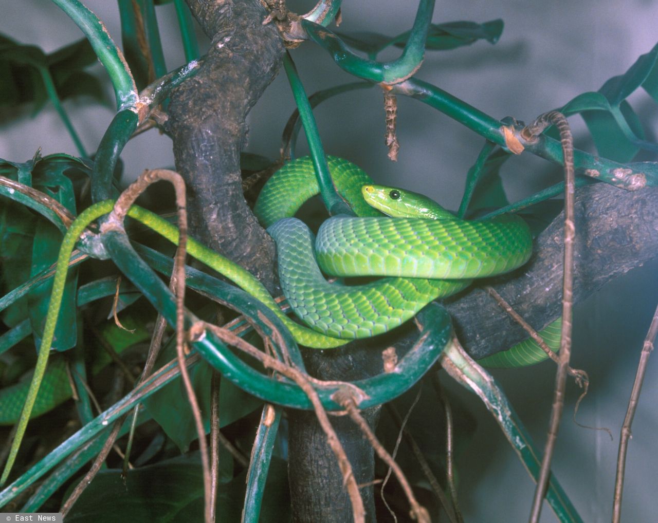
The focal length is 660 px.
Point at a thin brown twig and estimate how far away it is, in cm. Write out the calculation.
Pixel: (93, 467)
Edges: (63, 516), (126, 414)
Size in the image = sqrt((126 - 63)^2 + (516 - 414)^2) = 120 px
True size ≈ 6.5 cm
Distance = focal length * true size / size in the image = 660 * 6.5 / 120 = 35.8 cm
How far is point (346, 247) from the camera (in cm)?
39.4
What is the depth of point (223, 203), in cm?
40.5
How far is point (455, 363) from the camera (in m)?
0.347
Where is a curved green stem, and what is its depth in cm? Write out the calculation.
Pixel: (314, 143)
Edges: (286, 52), (337, 213)
Size in the image = sqrt((337 - 286)^2 + (213 - 52)^2) = 169 px
True size ≈ 11.3 cm
Distance = focal length * true size / size in the image = 660 * 11.3 / 169 = 44.1 cm
